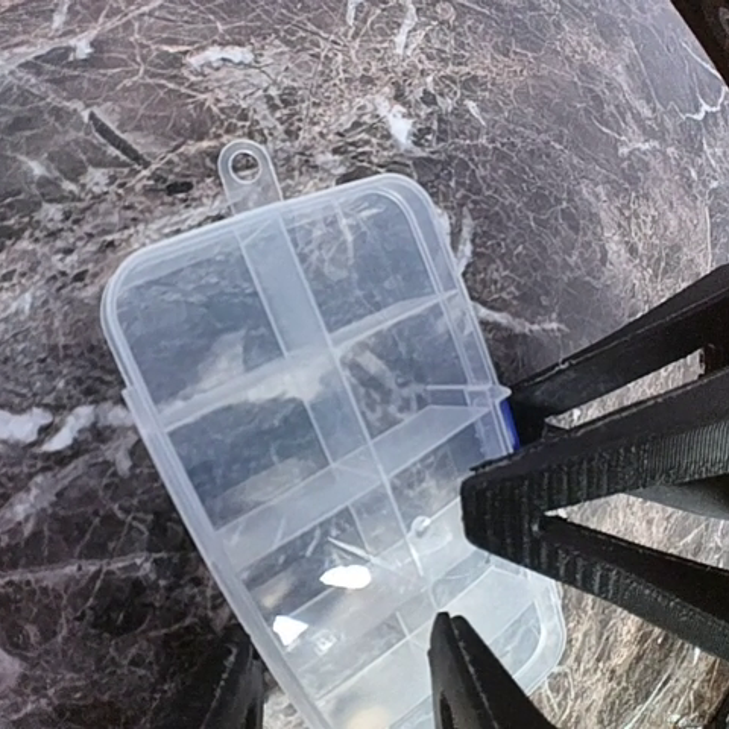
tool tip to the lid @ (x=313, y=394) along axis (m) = 0.033
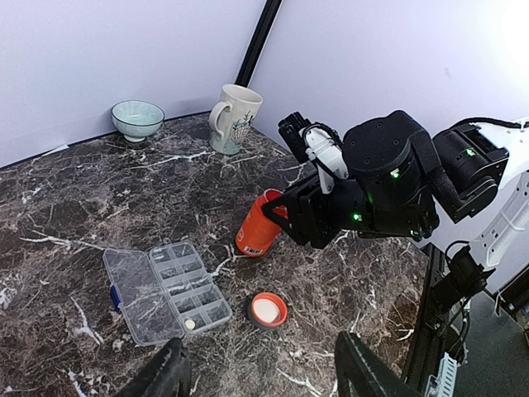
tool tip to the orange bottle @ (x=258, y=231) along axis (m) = 0.285
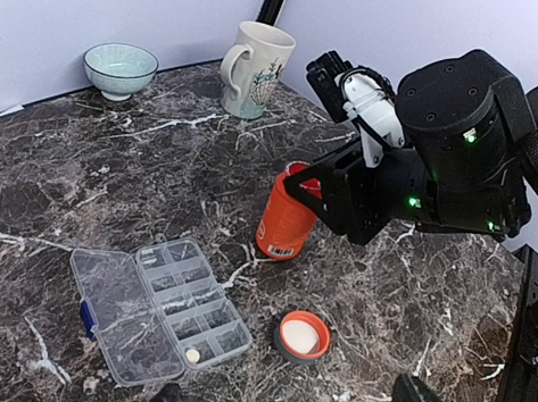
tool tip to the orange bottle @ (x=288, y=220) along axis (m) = 0.285
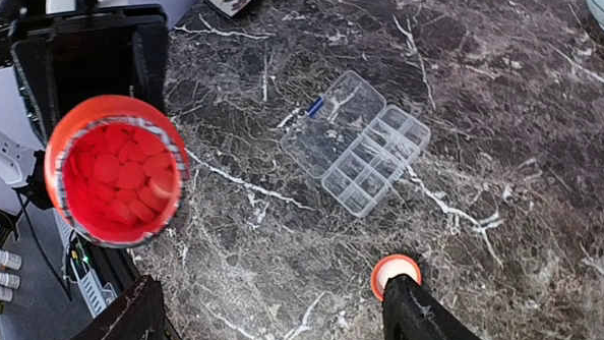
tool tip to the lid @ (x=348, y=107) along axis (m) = 0.343
